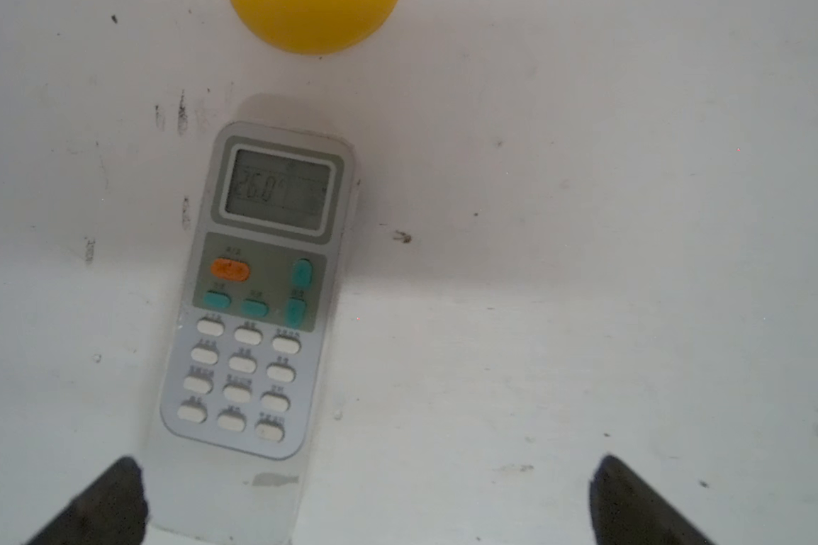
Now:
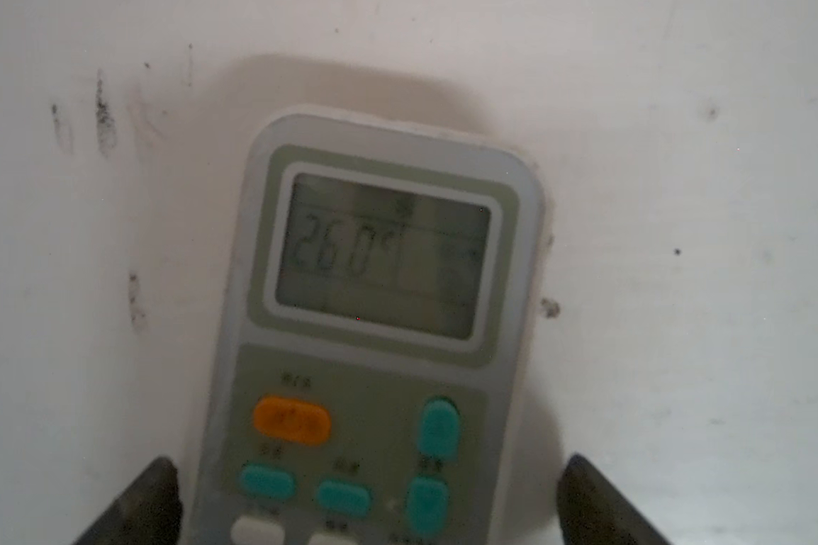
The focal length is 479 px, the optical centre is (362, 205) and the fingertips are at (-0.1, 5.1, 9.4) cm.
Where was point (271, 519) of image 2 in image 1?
[217, 320]
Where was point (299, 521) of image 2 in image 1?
[231, 321]
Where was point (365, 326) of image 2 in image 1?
[269, 226]
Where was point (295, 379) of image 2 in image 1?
[233, 249]
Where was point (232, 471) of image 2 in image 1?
[199, 295]
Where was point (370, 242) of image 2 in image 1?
[273, 184]
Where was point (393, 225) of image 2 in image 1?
[285, 175]
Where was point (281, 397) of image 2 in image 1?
[225, 258]
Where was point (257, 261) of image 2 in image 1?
[217, 191]
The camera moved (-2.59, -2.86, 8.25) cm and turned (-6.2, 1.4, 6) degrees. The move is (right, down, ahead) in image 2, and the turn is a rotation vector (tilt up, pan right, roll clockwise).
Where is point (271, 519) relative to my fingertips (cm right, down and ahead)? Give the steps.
Match in image 1: (217, 320)
Lens distortion: small
Without the rotation = (217, 320) rotated by (6.2, -1.4, -6) degrees = (217, 282)
Shift in y = 282 − 519 = -237 px
Pixels from centre = 282 − 205 = 77 px
Depth = (focal length × move down − pixels from centre × move ahead) / shift = (479 × (-2.86) − 77 × 8.25) / (-237) = (-1369.94 − 635.25) / (-237) = -2005.19 / (-237) = 8.5 cm
Right of the camera ≈ -1.6 cm
Down from the camera ≈ 5.2 cm
From the fingertips = (right, down, depth) − fingertips = (-1.6, 5.2, 8.5) − (-0.1, 5.1, 9.4) = (-1.5, 0.1, -0.9) cm
Would the fingertips close on that exact spot? yes
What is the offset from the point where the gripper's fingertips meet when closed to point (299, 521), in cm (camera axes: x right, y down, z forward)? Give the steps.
Match in image 1: (231, 321)
Lens distortion: small
Without the rotation = (231, 321) rotated by (6.2, -1.4, -6) degrees = (231, 281)
Shift in y = 281 − 521 = -240 px
Pixels from centre = 281 − 205 = 76 px
Depth = (focal length × move down − pixels from centre × move ahead) / shift = (479 × (-2.86) − 76 × 8.25) / (-240) = (-1369.94 − 627) / (-240) = -1996.94 / (-240) = 8.3 cm
Right of the camera ≈ -1.1 cm
Down from the camera ≈ 5.1 cm
From the fingertips = (right, down, depth) − fingertips = (-1.1, 5.1, 8.3) − (-0.1, 5.1, 9.4) = (-1.0, 0.0, -1.1) cm
Would the fingertips close on that exact spot? yes
